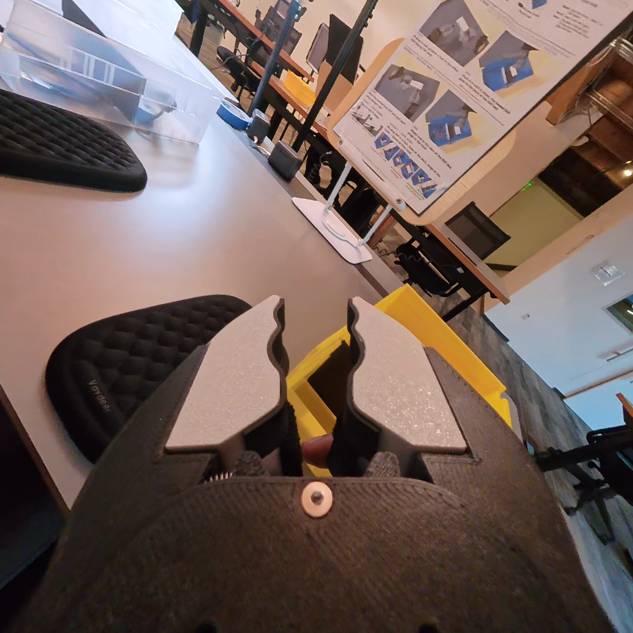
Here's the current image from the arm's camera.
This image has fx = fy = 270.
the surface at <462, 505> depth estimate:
2 inches
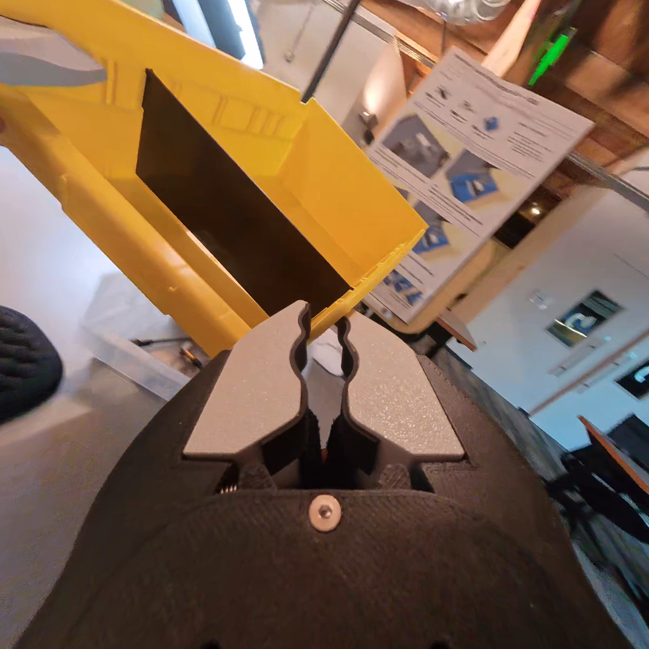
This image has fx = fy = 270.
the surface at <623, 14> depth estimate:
93 inches
